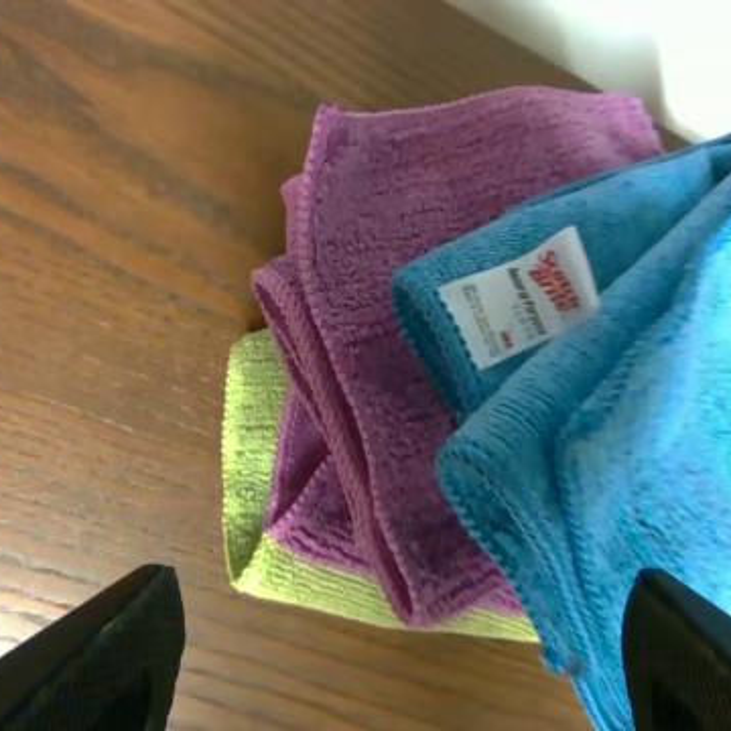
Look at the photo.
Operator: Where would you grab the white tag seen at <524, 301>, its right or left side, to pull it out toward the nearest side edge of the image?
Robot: right
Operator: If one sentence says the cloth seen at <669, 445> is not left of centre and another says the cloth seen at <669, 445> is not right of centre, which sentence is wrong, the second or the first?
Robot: the second
